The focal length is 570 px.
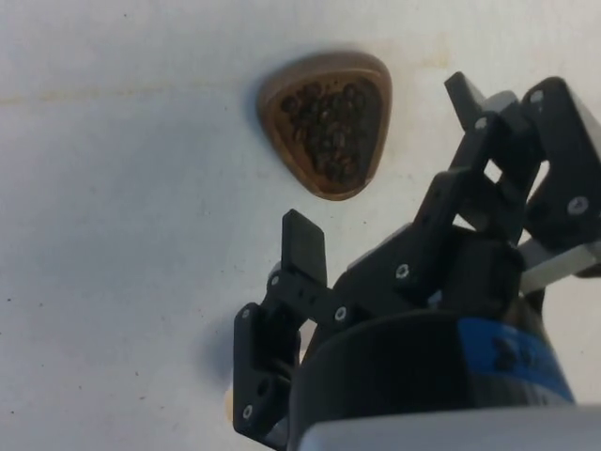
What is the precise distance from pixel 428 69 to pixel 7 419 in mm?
441

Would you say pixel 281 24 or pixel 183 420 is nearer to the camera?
pixel 281 24

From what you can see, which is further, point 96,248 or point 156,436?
point 156,436

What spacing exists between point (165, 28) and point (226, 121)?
0.061 meters

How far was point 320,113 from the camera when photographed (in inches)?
13.16

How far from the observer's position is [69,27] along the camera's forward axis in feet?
0.971

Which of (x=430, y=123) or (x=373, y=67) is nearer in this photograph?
(x=373, y=67)

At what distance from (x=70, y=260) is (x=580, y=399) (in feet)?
1.623

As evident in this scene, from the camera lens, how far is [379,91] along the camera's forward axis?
31.3cm

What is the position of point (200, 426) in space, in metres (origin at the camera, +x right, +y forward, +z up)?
(-0.094, 0.529, -0.175)

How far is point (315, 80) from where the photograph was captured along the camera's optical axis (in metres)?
0.306

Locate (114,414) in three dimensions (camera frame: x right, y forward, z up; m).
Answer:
(-0.164, 0.503, -0.156)

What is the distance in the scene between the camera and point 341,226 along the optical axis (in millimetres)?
399

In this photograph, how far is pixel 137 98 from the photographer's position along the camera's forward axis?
32.4cm

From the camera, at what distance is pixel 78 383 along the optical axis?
472 mm

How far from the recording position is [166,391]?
0.492 m

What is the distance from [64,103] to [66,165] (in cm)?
4.1

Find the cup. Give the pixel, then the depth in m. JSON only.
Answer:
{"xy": [328, 122], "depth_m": 0.338}
